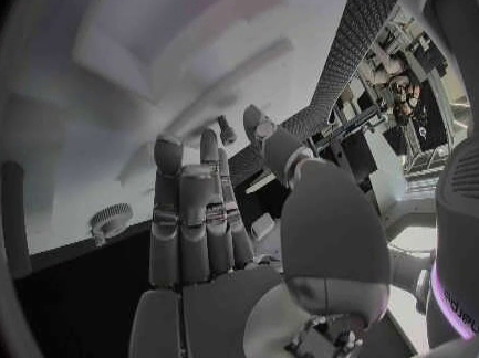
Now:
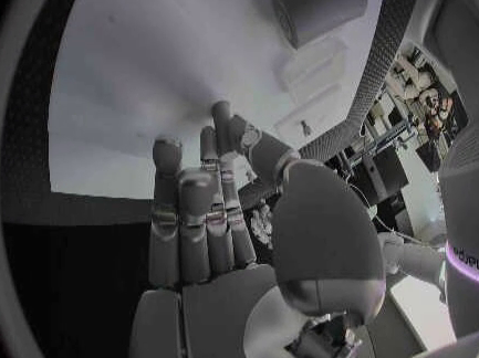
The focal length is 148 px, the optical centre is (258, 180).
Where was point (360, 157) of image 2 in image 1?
[327, 142]
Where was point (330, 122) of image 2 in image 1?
[284, 110]
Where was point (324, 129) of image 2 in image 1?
[277, 121]
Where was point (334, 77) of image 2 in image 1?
[277, 21]
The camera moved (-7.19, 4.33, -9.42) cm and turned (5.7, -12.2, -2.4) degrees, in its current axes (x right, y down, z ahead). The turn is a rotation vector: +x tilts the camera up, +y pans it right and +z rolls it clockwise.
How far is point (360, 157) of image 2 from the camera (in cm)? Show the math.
Match in image 1: (327, 142)
Lens distortion: too large to triangulate
Depth by eye ≈ 104.3 cm
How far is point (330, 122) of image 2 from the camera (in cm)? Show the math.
Match in image 1: (284, 110)
Lens distortion: too large to triangulate
Depth by eye ≈ 28.7 cm
